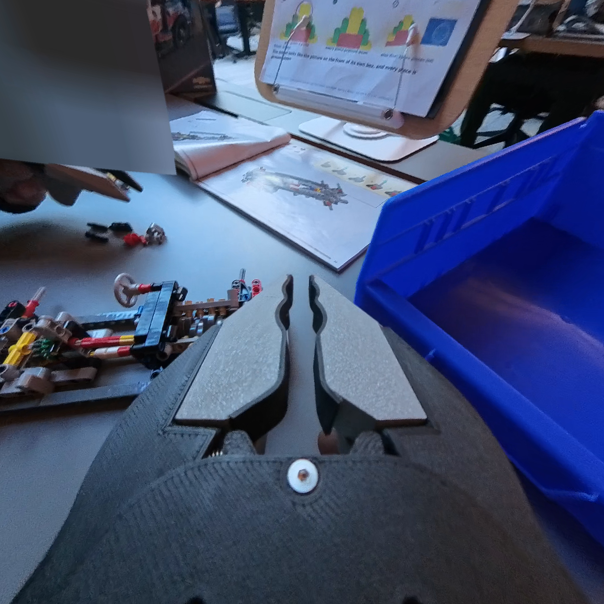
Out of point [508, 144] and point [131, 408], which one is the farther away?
point [508, 144]
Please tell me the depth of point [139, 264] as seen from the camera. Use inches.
10.2 in
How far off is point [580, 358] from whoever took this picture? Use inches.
7.4 in
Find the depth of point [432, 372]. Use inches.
3.0 in
